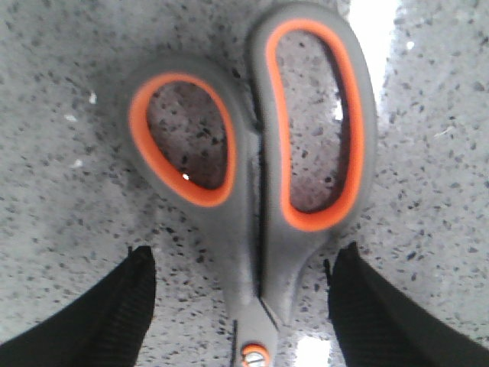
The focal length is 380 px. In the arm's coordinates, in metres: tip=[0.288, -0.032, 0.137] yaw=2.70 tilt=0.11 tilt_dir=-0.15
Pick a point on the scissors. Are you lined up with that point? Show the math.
Scissors: at (274, 176)
Where the gripper would land: (247, 253)
Gap right in the picture ≈ 0.006 m
Gap up in the picture ≈ 0.028 m
Picture right, in the arm's axes = (cos(yaw), sin(yaw)) = (cos(2.70), sin(2.70)) = (-0.904, 0.427)
Picture up, in the arm's axes = (-sin(yaw), cos(yaw)) = (-0.427, -0.904)
Move = gap right × picture right + gap up × picture up = 0.006 × (-0.904, 0.427) + 0.028 × (-0.427, -0.904) = (-0.017, -0.023) m
New position = tip + move = (0.288, -0.032) + (-0.017, -0.023) = (0.271, -0.055) m
Length of the move = √((-0.017)² + (-0.023)²) = 0.029 m
Lined up (within 0.02 m)? 0.029 ≥ 0.02, so no
